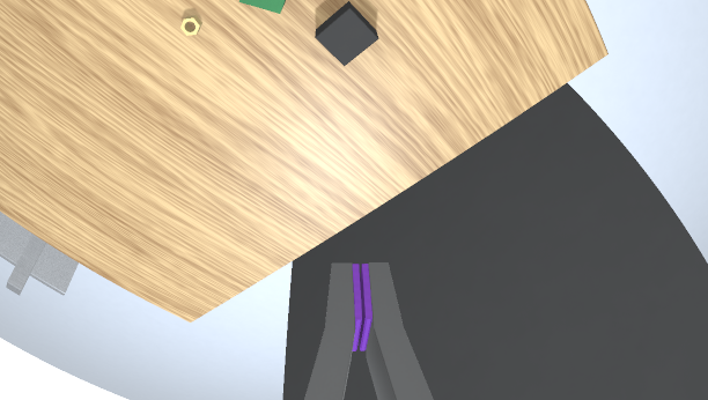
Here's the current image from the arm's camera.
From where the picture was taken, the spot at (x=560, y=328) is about 45.8 cm away.
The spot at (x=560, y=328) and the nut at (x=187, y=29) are 55.8 cm apart.
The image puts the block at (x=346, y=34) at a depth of 29.8 cm.
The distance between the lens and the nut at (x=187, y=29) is 30.1 cm.
